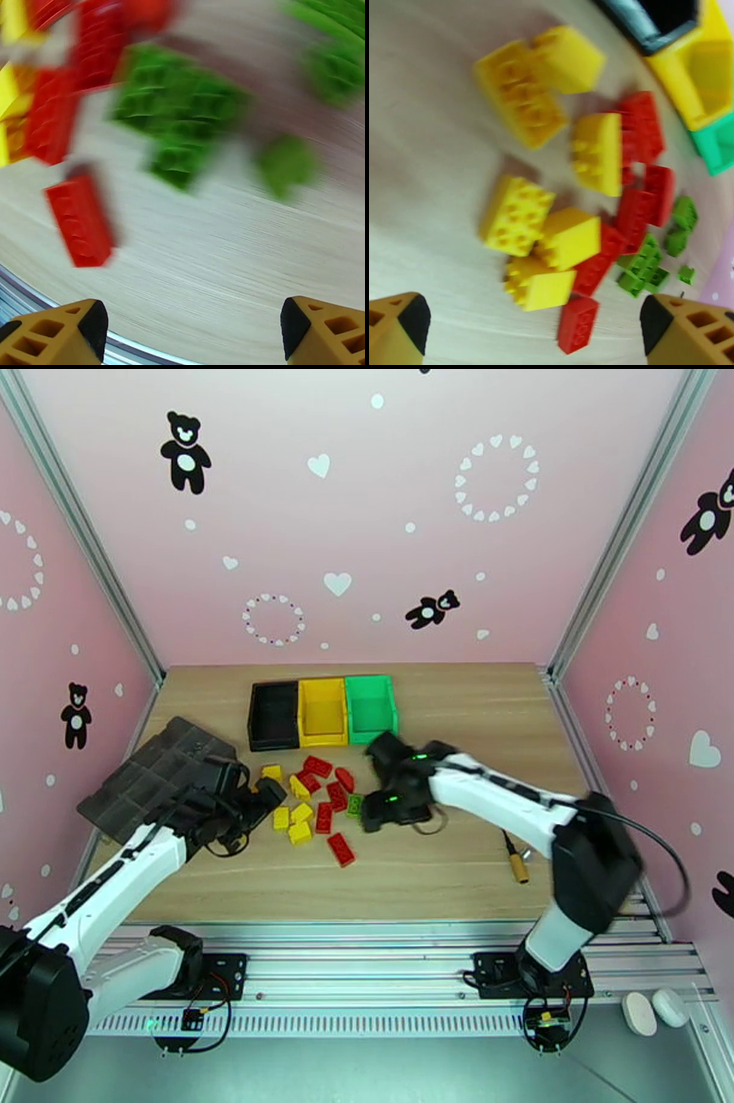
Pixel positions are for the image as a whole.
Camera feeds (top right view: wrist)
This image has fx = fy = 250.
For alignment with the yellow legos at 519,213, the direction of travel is left.
